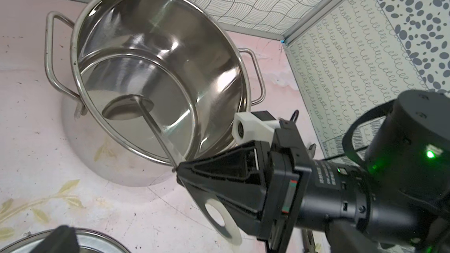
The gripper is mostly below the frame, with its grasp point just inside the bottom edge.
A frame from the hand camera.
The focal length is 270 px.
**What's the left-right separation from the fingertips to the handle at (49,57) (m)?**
0.157 metres left

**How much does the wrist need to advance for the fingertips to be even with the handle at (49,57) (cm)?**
19.3 centimetres

